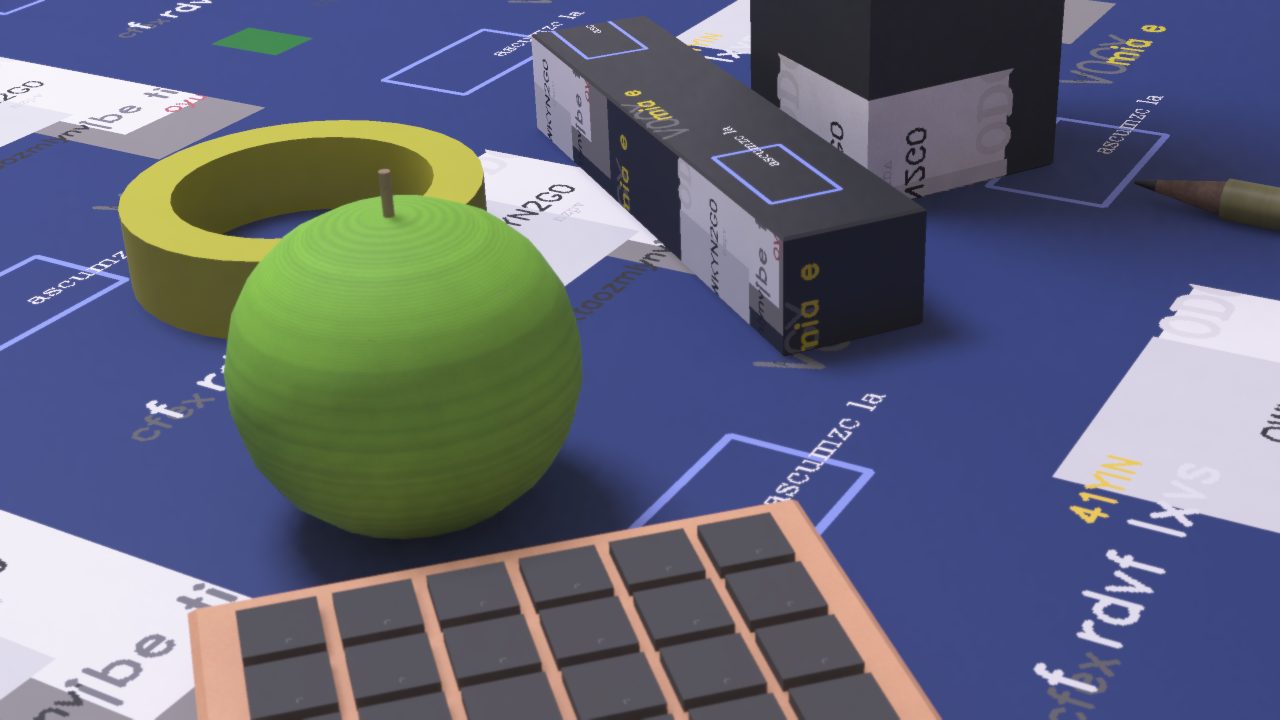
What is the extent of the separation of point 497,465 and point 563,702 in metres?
0.064

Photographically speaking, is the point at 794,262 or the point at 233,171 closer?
the point at 794,262

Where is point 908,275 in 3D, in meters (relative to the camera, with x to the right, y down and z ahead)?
(0.071, -0.022, 0.489)

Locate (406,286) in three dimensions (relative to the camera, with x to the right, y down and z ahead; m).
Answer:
(-0.048, -0.015, 0.377)

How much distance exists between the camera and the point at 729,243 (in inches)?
19.72

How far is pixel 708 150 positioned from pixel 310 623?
214 mm

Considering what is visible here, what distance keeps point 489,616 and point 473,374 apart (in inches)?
1.95

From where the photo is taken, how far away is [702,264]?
0.523m

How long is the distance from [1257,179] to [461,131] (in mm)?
263

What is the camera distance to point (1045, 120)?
0.583 m

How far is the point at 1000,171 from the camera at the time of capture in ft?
1.914

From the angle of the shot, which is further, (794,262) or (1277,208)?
(1277,208)

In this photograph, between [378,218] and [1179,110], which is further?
[1179,110]

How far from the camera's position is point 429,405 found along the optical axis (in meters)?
0.374

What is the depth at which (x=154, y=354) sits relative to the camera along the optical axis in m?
0.500

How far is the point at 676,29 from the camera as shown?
72.9 cm

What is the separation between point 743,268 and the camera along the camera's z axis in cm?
49.6
